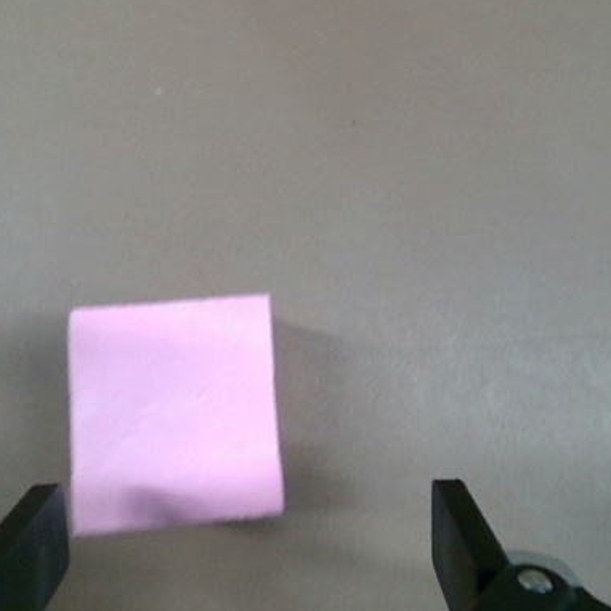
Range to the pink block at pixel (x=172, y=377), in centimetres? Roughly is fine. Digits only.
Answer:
18
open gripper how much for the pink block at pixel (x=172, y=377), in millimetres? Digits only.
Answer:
59
